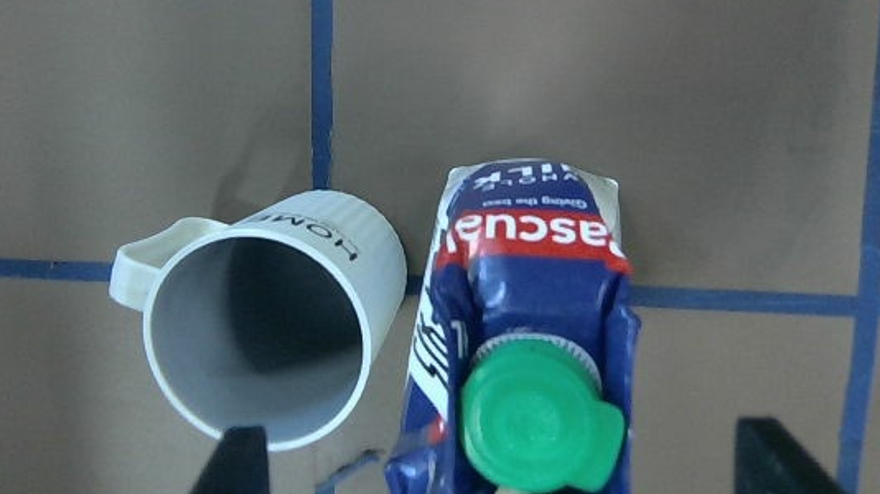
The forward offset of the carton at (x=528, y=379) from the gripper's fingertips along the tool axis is 0.6 centimetres.
